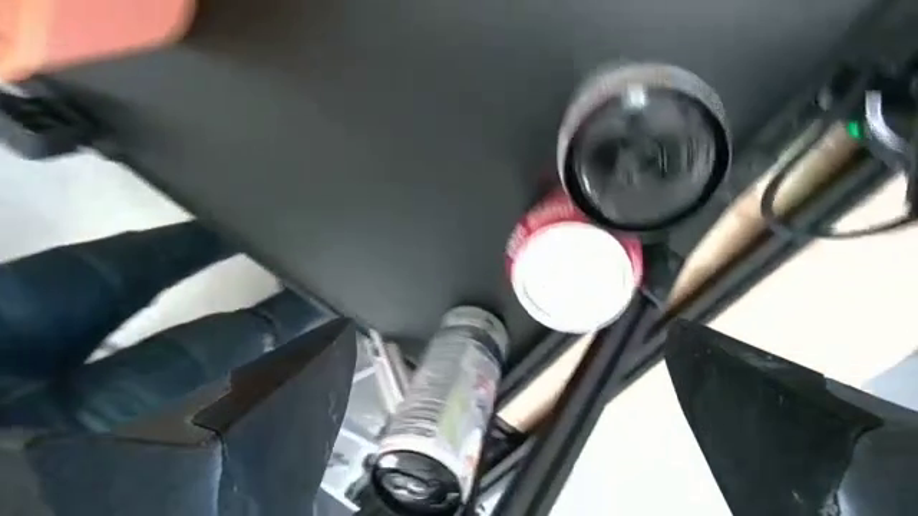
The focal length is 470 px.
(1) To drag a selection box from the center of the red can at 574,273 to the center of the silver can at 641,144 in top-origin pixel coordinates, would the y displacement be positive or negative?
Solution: negative
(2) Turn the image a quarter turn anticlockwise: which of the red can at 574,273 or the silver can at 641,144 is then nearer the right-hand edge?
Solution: the red can
